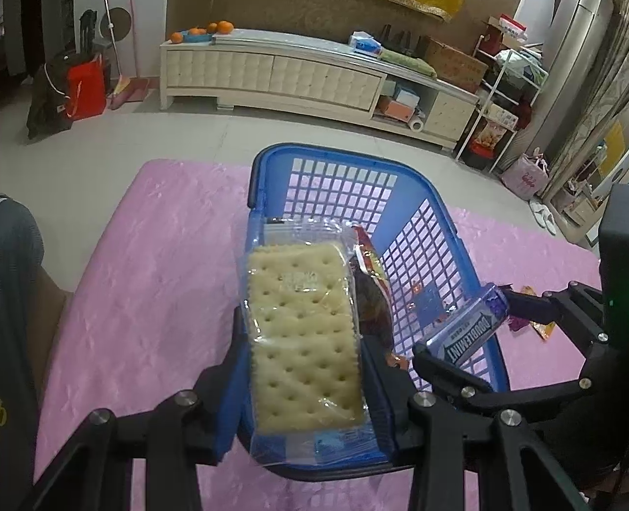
The distance between the lens and point (355, 135) is 1488 mm.
Of the cream sideboard at (279, 72) and the gum pack at (467, 329), the shallower in depth is the gum pack.
Point (252, 154) sits 1202 mm from the camera.
The depth of the pink quilted cloth at (142, 287) is 277 mm.
The photo places point (420, 337) at a depth of 258 mm.
Relative to the camera, point (256, 61) sits at a depth of 1193 mm.
The 3D distance between the cream sideboard at (279, 72) and the pink quilted cloth at (142, 287) comes to 1345 mm.
